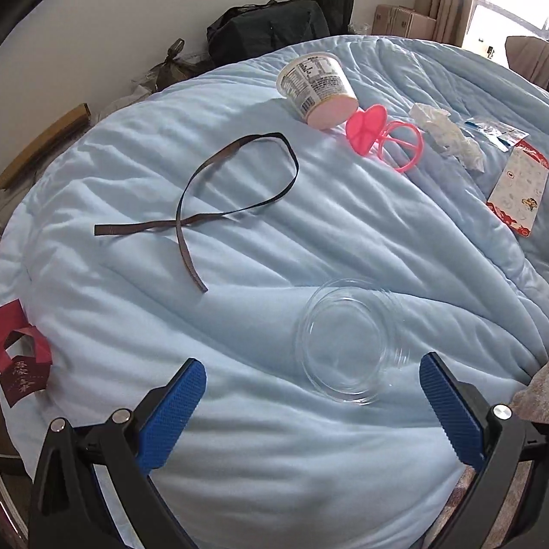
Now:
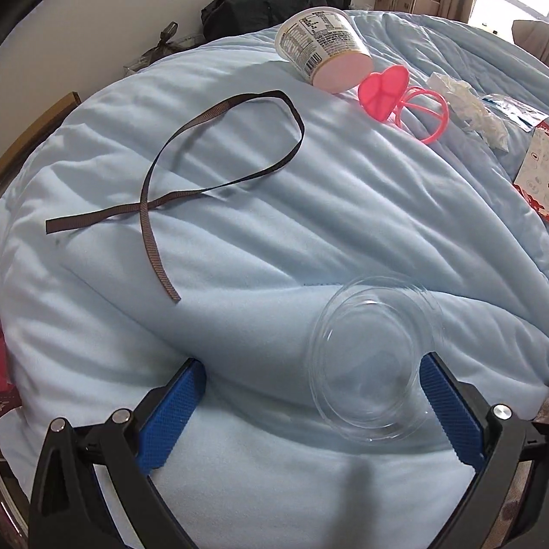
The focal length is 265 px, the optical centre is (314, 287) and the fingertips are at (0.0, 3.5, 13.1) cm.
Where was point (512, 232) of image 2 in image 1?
[478, 245]
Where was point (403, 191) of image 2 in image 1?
[376, 214]
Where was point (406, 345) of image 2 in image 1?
[375, 333]
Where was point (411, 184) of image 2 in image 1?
[383, 208]
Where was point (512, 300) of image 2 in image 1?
[473, 302]
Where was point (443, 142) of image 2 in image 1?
[421, 167]
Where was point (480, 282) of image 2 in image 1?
[441, 287]
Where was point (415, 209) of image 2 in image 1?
[386, 228]
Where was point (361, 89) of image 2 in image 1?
[348, 125]
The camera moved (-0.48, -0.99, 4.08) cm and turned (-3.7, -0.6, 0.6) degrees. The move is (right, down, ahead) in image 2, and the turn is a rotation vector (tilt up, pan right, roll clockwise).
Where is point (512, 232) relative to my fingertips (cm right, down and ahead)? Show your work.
In image 1: (478, 245)
Lens distortion: too large to triangulate
Depth ≈ 18.9 cm
Right of the camera ≈ 18.3 cm
Down from the camera ≈ -5.1 cm
Offset = (right, down, depth) − fingertips = (18.3, -5.1, 18.9) − (0.0, 3.5, 13.1) = (18.3, -8.6, 5.8) cm
Would closing now pinch that exact spot? no
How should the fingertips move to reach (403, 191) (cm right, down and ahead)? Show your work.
In image 1: (376, 214)
Lens distortion: too large to triangulate
Depth ≈ 14.2 cm
Right of the camera ≈ 5.2 cm
Down from the camera ≈ -5.6 cm
Offset = (right, down, depth) − fingertips = (5.2, -5.6, 14.2) − (0.0, 3.5, 13.1) = (5.2, -9.1, 1.1) cm
Would closing now pinch that exact spot? no
